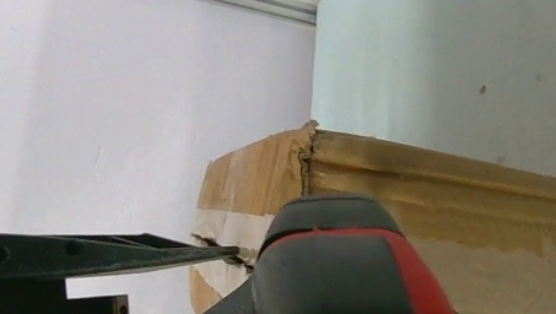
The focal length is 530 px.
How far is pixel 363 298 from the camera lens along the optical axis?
6.2 centimetres

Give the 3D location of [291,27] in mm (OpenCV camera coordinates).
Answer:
(29, -250, 1051)

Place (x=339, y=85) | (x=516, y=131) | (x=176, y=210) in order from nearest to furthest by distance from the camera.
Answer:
(x=516, y=131) → (x=339, y=85) → (x=176, y=210)

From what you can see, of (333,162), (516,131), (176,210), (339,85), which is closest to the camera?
(333,162)

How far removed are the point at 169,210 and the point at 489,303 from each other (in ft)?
2.354

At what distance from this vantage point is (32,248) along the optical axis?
0.878 feet

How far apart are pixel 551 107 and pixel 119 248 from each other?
0.297 meters

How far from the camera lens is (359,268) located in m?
0.067

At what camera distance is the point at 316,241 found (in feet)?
0.248

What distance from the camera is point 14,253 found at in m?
0.263

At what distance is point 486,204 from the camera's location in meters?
0.230

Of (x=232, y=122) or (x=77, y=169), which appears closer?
(x=77, y=169)

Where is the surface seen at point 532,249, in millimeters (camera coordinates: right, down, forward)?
(118, 43, 232)

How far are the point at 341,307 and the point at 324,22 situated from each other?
91.8cm

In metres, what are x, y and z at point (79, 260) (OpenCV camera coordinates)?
(-0.099, 0.052, 0.273)

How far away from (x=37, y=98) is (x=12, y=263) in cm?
68.1

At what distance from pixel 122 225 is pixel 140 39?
1.059ft

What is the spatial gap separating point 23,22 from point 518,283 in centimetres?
89.2

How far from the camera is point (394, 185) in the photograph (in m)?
0.222

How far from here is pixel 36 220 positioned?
832 millimetres

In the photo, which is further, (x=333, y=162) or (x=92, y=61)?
(x=92, y=61)

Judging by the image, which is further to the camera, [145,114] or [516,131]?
[145,114]

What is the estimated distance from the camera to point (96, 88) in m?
0.911
